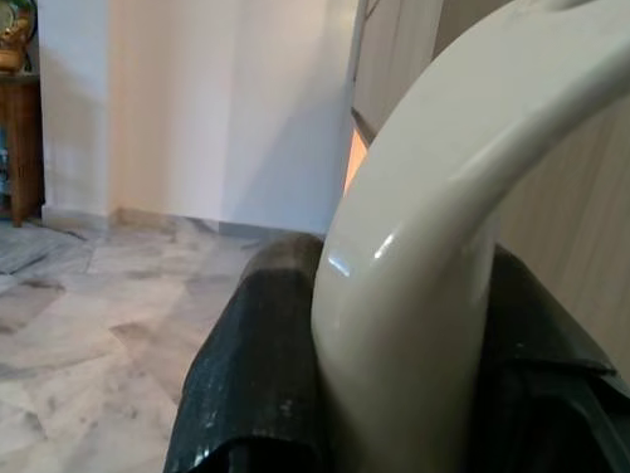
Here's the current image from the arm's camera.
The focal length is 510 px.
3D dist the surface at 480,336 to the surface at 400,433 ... 0.6 inches.
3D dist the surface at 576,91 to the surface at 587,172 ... 22.9 inches.
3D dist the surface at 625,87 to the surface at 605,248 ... 24.2 inches.
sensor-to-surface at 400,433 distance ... 2.4 inches.
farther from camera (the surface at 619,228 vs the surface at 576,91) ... The surface at 619,228.
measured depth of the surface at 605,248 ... 23.7 inches.
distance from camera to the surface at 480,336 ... 2.5 inches.
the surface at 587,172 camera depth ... 22.8 inches.
